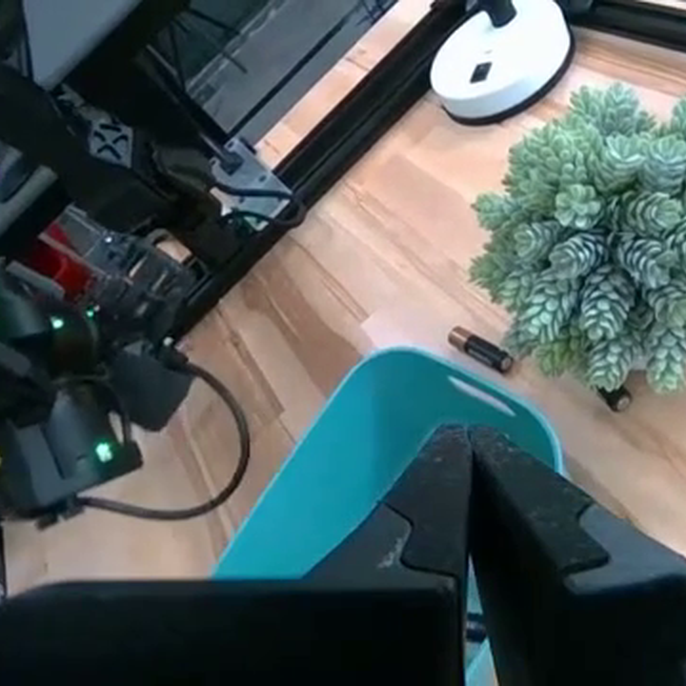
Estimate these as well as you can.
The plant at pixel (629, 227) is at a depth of twenty-six centimetres.
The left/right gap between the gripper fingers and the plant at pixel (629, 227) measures eight centimetres to the right.
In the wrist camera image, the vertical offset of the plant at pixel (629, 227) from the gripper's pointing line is one centimetre up.
